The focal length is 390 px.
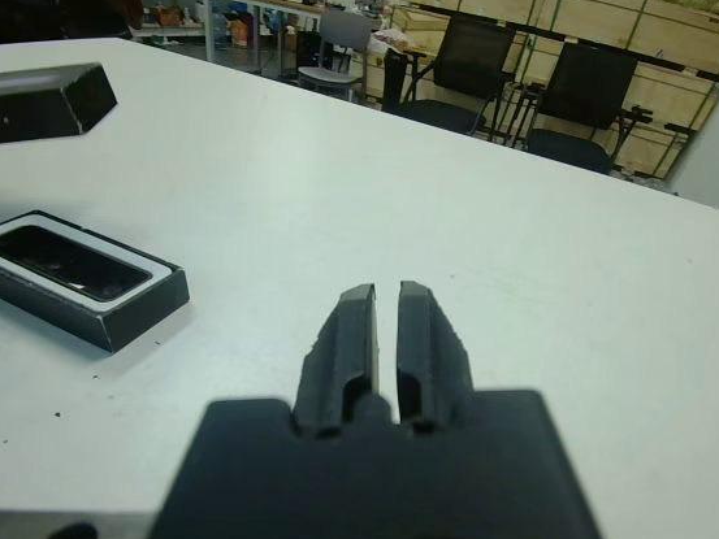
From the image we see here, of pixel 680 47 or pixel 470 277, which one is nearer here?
pixel 470 277

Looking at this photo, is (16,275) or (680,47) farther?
(680,47)

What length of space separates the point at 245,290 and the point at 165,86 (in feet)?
1.602

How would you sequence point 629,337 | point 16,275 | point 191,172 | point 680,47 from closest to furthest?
point 16,275
point 629,337
point 191,172
point 680,47

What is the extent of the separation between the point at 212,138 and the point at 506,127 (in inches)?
110.26

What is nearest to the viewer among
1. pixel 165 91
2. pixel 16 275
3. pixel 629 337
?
pixel 16 275

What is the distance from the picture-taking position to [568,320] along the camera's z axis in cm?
25.4

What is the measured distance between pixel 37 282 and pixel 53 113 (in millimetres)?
101

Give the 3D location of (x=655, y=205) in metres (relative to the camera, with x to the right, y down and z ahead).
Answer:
(0.380, -0.082, 0.479)

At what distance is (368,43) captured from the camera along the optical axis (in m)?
2.775

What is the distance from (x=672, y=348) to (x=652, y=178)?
3.039m

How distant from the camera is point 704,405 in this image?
203mm

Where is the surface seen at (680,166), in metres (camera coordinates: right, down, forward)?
(2.112, -0.681, 2.460)

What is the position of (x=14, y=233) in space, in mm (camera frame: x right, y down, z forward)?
(-183, -19, 217)

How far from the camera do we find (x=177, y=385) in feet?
0.570

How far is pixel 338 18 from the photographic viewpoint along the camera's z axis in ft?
9.548

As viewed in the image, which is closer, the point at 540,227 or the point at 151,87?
the point at 540,227

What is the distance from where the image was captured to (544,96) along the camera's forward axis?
249.7 cm

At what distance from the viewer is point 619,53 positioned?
2421 millimetres

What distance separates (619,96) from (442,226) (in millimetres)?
2699

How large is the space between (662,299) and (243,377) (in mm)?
318

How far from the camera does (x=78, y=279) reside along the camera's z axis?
19.4cm

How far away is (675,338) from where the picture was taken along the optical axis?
0.253m
